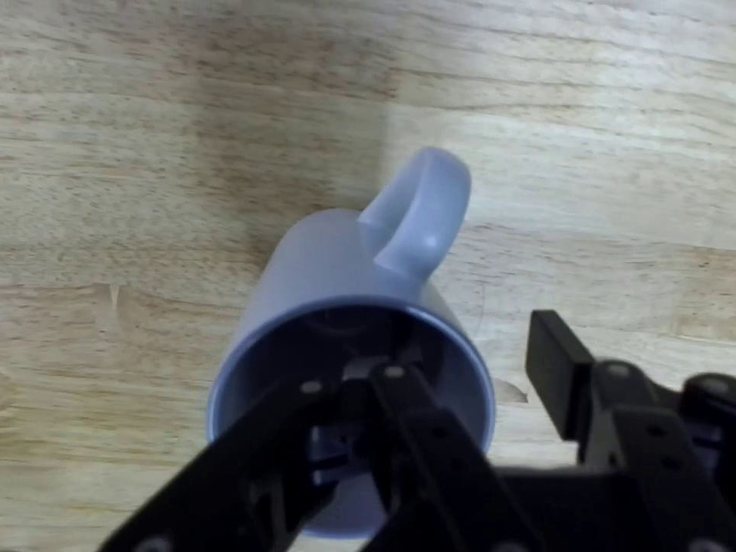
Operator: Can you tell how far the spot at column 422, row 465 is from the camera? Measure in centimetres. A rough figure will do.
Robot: roughly 9 cm
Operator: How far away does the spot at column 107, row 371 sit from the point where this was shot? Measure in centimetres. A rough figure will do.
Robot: roughly 30 cm
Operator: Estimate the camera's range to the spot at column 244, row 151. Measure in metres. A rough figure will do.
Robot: roughly 0.26 m
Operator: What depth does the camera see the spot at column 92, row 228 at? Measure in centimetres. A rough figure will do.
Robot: roughly 27 cm
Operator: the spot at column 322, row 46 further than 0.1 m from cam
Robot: yes
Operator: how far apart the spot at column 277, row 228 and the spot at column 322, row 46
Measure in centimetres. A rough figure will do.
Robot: roughly 8 cm
